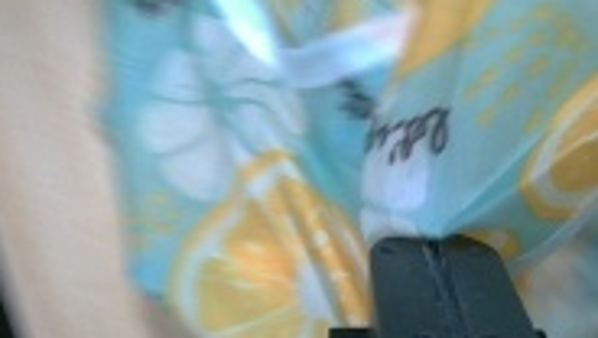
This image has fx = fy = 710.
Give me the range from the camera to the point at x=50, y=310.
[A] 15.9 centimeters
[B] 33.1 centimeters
A
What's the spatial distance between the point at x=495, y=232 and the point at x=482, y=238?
0.2 centimeters
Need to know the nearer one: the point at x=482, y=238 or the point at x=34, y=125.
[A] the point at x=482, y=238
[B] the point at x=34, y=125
A
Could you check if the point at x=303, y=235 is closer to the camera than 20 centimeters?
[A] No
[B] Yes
B
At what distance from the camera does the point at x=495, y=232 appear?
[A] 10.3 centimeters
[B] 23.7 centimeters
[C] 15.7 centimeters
A
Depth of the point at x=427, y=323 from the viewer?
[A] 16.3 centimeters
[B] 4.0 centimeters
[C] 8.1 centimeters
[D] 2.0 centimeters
C
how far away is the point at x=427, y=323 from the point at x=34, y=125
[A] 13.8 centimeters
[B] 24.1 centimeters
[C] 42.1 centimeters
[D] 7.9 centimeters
A
